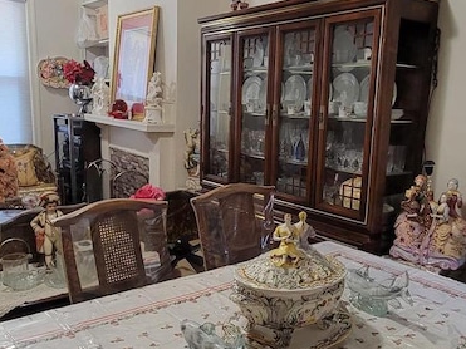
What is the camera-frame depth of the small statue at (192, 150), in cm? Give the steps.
Edge pixels: (192, 129), (192, 177)
Actual size across the view ~ 36.8 cm
Size in pixels = 177 - 129 = 48 px
Focal length ~ 480 px
Depth = focal length * actual size / size in pixels = 480 * 36.8 / 48 = 368.0 cm
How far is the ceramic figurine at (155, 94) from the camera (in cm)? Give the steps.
Edge pixels: (156, 71), (153, 124)
Actual size across the view ~ 40.0 cm
Size in pixels = sqrt((156 - 153)**2 + (124 - 71)**2) = 53 px
Depth = focal length * actual size / size in pixels = 480 * 40.0 / 53 = 362.3 cm
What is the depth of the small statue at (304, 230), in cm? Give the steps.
Edge pixels: (300, 211), (306, 249)
Actual size across the view ~ 10.1 cm
Size in pixels = sqrt((306 - 300)**2 + (249 - 211)**2) = 38 px
Depth = focal length * actual size / size in pixels = 480 * 10.1 / 38 = 127.6 cm
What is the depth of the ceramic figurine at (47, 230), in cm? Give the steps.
Edge pixels: (49, 193), (48, 267)
Actual size across the view ~ 33.6 cm
Size in pixels = sqrt((49 - 48)**2 + (267 - 193)**2) = 74 px
Depth = focal length * actual size / size in pixels = 480 * 33.6 / 74 = 217.9 cm
